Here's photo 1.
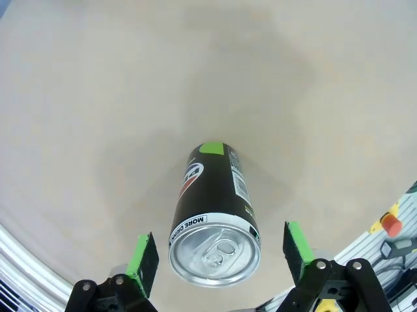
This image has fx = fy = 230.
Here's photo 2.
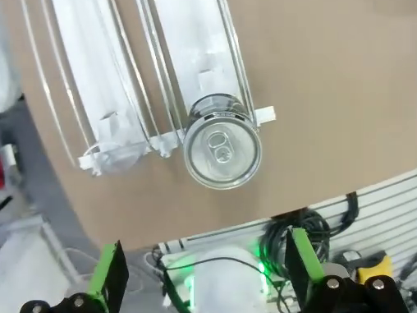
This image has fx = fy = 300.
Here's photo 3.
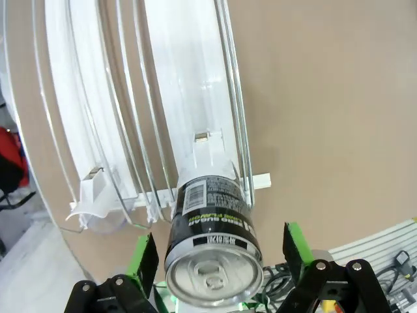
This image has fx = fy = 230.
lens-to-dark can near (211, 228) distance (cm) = 12.1
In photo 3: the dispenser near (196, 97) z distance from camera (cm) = 21.8
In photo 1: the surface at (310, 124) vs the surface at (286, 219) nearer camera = surface at (310, 124)
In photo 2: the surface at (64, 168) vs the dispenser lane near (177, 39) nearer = dispenser lane near (177, 39)
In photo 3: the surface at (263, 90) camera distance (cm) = 22.3
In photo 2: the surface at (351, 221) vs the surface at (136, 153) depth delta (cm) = 23.9
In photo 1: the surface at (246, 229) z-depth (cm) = 12.0
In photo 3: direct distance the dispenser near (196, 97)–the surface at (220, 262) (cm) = 15.6
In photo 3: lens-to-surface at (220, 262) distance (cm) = 11.5
